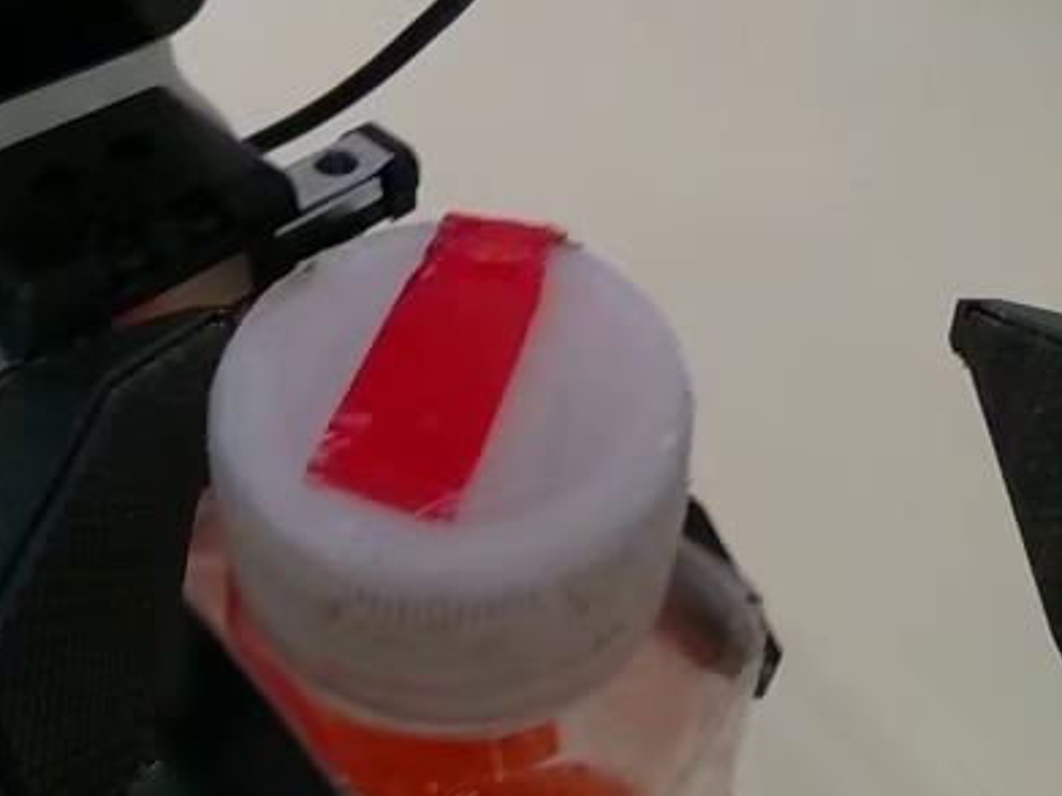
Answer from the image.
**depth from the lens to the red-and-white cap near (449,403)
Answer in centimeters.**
~8.9 cm

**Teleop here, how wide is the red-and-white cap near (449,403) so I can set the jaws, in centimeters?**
~3.9 cm

